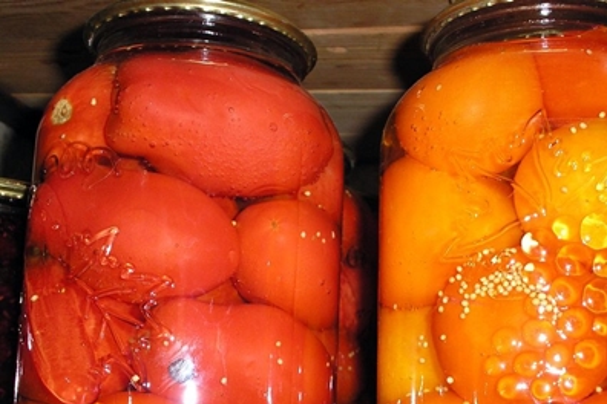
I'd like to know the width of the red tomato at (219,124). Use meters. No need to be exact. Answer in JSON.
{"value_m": 0.05}
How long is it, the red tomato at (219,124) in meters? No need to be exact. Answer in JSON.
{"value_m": 0.08}
